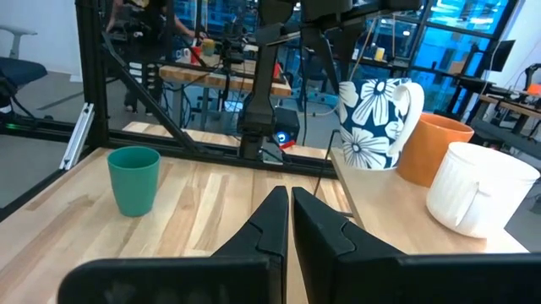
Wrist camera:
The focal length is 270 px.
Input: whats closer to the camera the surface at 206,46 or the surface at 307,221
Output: the surface at 307,221
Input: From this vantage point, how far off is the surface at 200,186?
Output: approx. 22.8 inches
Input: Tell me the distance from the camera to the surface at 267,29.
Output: approx. 12.9 inches
